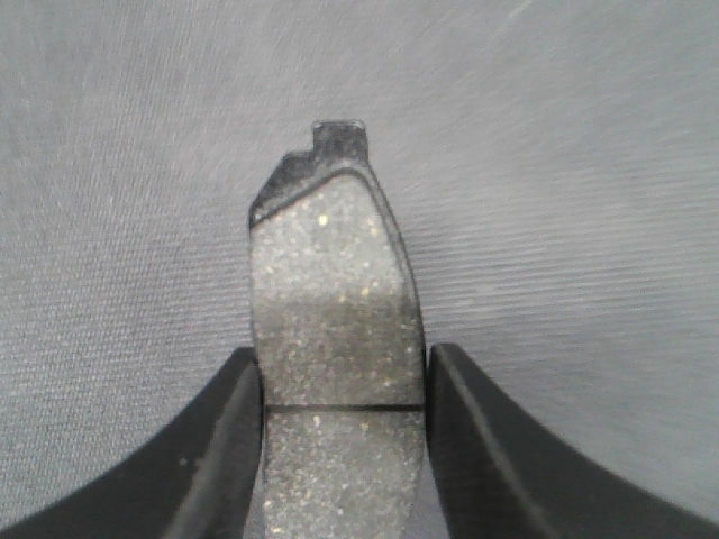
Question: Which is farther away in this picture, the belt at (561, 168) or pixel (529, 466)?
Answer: belt at (561, 168)

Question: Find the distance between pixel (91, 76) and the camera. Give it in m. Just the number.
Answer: 0.167

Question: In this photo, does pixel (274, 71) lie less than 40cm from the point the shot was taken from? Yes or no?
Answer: Yes

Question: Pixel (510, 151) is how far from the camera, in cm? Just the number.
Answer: 16.6

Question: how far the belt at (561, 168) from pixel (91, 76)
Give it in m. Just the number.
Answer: 0.143

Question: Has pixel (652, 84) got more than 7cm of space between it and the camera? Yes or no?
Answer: Yes

